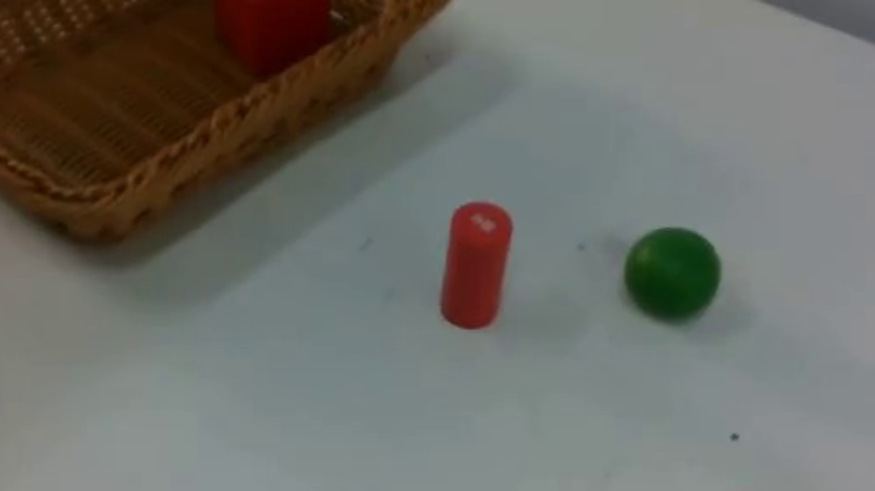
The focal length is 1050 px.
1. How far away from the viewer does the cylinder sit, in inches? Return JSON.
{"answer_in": 19.1}
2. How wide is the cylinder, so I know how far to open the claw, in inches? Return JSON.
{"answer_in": 1.0}
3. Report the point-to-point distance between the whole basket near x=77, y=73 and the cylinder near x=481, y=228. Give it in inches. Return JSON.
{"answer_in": 11.5}
